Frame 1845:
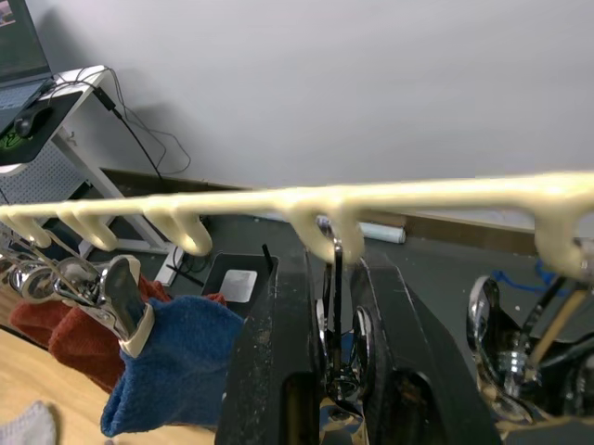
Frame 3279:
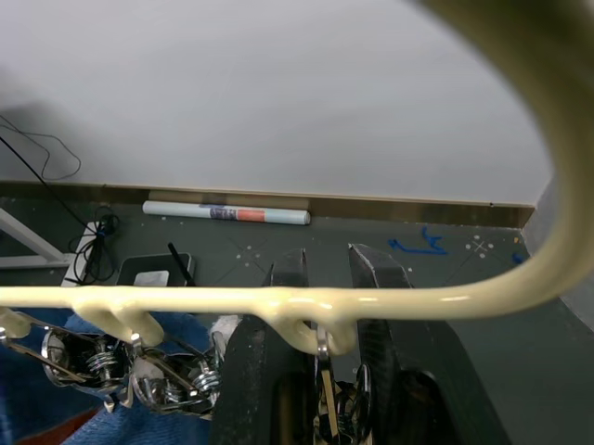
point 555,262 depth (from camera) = 0.07 metres.
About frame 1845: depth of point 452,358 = 0.06 metres.
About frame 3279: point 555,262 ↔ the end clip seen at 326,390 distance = 0.05 metres.
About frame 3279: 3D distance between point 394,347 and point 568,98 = 0.08 metres.
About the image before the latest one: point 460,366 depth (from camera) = 0.06 metres.
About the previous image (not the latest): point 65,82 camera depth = 0.98 metres.
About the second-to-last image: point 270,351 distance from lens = 0.06 metres.
